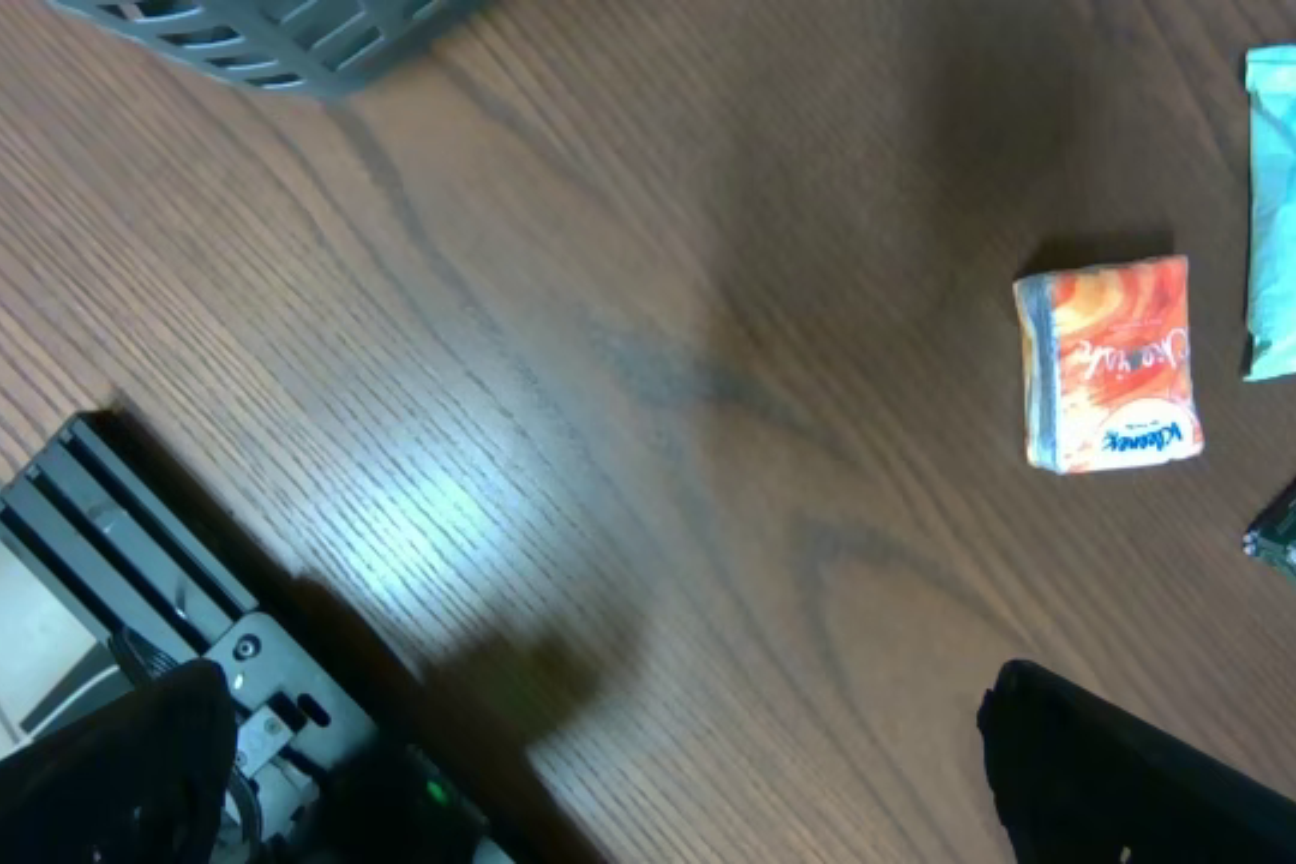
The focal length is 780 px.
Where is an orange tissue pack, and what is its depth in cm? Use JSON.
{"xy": [1105, 313], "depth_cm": 26.9}
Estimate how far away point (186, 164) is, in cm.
31.4
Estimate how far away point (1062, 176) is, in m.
0.298
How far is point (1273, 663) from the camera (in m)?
0.307
